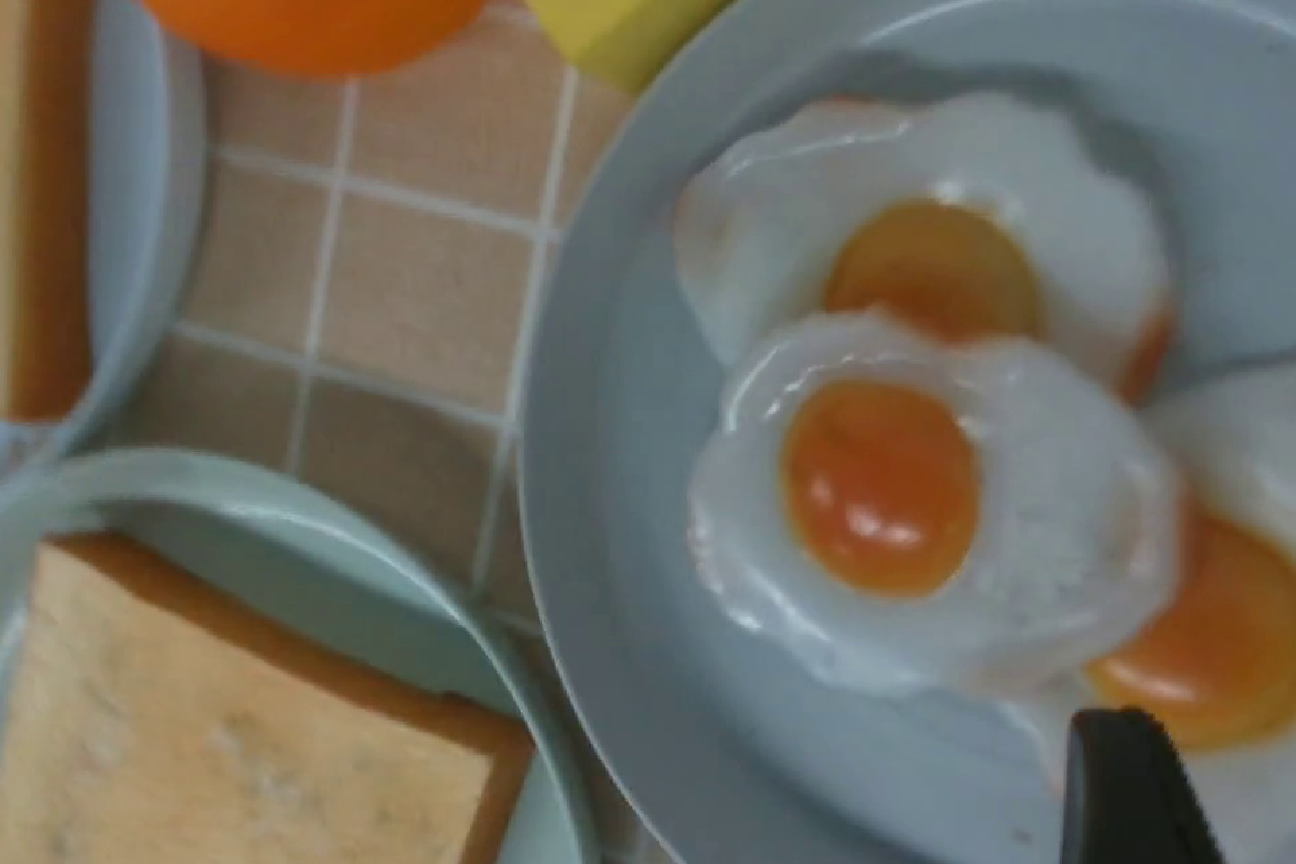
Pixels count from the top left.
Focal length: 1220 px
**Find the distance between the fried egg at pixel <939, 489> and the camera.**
20.0 centimeters.

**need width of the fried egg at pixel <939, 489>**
Something like 8.7 centimeters.

